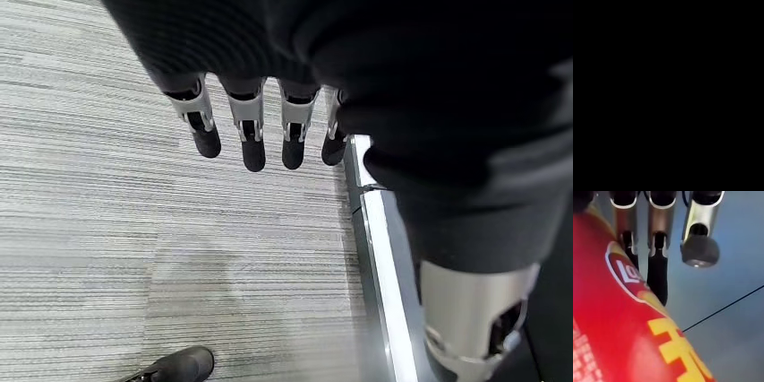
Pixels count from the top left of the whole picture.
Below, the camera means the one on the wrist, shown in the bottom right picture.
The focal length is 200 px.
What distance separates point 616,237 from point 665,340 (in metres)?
0.07

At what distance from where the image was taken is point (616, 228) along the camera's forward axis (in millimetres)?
115

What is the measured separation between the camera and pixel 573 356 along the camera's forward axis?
0.06 metres

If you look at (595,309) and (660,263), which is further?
(660,263)

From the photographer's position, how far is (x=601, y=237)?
0.09m

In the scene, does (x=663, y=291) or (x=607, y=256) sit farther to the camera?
(x=663, y=291)

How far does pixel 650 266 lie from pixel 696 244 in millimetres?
38

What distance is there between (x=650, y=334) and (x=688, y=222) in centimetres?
6.8

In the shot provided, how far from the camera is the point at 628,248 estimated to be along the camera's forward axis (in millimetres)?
124

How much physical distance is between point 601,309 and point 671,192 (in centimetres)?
6.8

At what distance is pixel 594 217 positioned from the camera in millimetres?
93

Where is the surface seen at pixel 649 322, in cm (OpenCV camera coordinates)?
(-0.7, 1.3, 7.2)

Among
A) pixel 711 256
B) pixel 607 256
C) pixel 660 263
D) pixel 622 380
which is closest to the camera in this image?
pixel 622 380

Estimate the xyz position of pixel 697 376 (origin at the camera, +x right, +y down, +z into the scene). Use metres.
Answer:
(0.009, 0.030, 0.071)

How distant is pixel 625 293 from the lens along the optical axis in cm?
7.5

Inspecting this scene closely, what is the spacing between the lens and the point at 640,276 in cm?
9.1

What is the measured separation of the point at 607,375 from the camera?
0.06 meters

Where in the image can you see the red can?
(574, 377)
